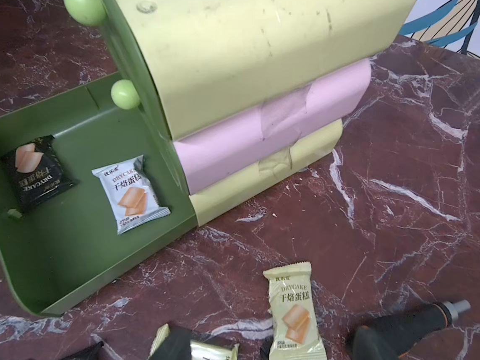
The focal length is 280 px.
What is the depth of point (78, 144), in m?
0.340
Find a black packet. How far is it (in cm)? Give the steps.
Pixel: (36, 177)
Edges: (23, 145), (47, 200)
Size in pixels = √((47 − 23)² + (200 − 145)²) = 60 px
Real size ≈ 6.6 cm
Distance = focal length × real size ÷ size in pixels = 280 × 6.6 ÷ 60 = 30.8 cm
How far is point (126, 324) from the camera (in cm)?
27.4
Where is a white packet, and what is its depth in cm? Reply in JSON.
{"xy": [131, 194], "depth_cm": 30.8}
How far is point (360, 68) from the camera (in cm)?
25.3
